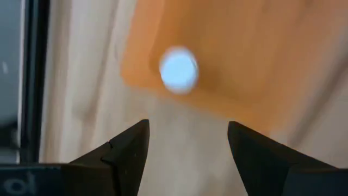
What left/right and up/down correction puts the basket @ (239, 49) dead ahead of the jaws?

Right 7.2 centimeters, then up 3.9 centimeters

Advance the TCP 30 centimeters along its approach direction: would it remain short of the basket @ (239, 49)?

No

